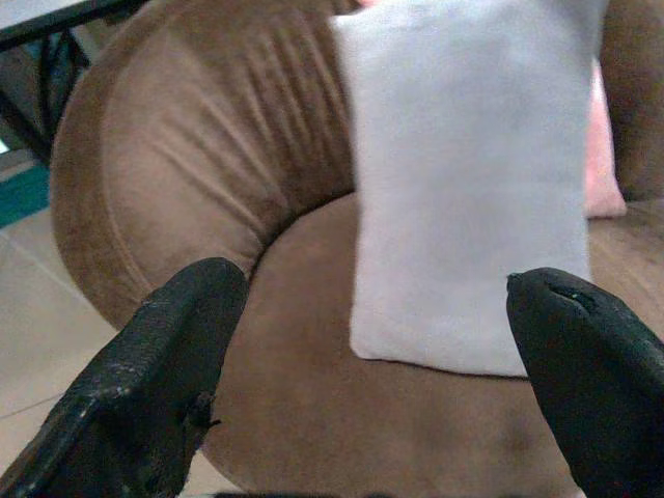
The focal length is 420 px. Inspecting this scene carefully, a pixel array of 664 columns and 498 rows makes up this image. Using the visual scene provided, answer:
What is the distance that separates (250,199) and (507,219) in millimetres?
388

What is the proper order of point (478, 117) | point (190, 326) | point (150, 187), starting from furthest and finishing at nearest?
point (150, 187) → point (478, 117) → point (190, 326)

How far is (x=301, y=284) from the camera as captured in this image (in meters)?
0.629

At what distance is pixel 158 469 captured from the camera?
2.58 inches

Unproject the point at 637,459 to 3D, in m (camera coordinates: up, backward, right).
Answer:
(-0.033, -0.065, 0.046)

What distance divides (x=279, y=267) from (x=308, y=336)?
0.499 ft

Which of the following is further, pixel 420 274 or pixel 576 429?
pixel 420 274

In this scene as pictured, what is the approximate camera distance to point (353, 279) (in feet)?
1.986

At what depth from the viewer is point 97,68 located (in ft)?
1.825

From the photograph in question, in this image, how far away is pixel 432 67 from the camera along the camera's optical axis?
41.1cm

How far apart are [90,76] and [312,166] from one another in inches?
13.07

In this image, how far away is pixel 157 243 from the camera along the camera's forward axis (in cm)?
51.1

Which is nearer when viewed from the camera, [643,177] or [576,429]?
[576,429]

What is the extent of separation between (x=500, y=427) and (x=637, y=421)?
17.44 inches

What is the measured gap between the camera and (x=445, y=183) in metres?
0.423

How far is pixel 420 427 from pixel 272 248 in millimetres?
376

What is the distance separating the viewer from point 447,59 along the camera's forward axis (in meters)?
0.405

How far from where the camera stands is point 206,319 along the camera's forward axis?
7.7 cm

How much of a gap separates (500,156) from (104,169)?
44.2 centimetres

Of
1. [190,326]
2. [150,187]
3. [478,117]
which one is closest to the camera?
[190,326]

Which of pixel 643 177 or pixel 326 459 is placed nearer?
pixel 326 459

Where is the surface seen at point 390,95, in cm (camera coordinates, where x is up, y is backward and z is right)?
(15.6, -43.1, 5.3)

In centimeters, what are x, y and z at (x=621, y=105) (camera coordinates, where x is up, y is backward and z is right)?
(18.7, -54.9, 36.9)
